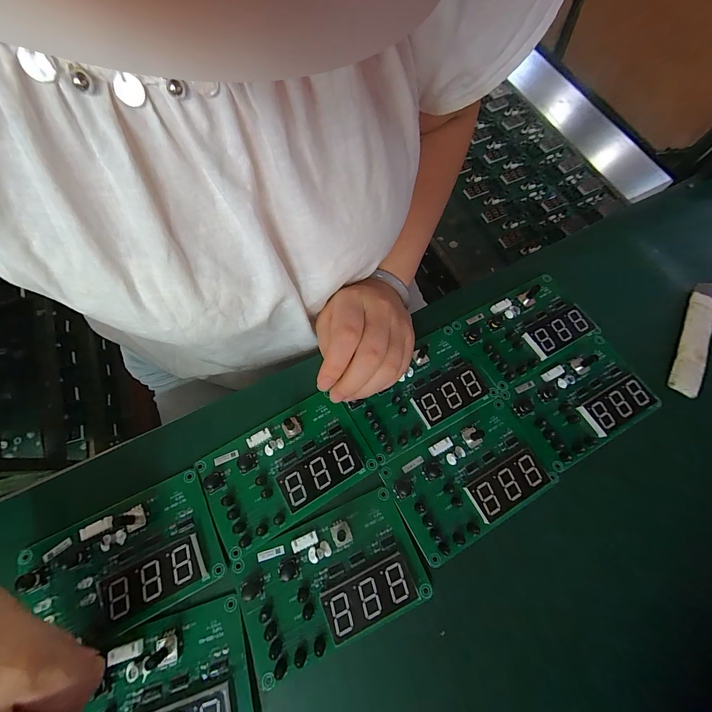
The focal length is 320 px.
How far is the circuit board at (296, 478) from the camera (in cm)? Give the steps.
Opposite edges: (211, 515), (357, 429)
True size: about 12.8 cm
Size in pixels = sqrt((357 - 211)^2 + (515 - 429)^2) = 169 px
Depth = focal length * true size / size in pixels = 320 * 12.8 / 169 = 24.2 cm
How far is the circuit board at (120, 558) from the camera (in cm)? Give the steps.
Opposite edges: (23, 602), (209, 511)
True size: about 13.7 cm
Size in pixels = sqrt((209 - 23)^2 + (602 - 511)^2) = 207 px
Depth = focal length * true size / size in pixels = 320 * 13.7 / 207 = 21.2 cm
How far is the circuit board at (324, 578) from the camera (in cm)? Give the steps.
Opposite edges: (246, 632), (411, 537)
True size: about 12.9 cm
Size in pixels = sqrt((411 - 246)^2 + (632 - 537)^2) = 190 px
Depth = focal length * true size / size in pixels = 320 * 12.9 / 190 = 21.7 cm
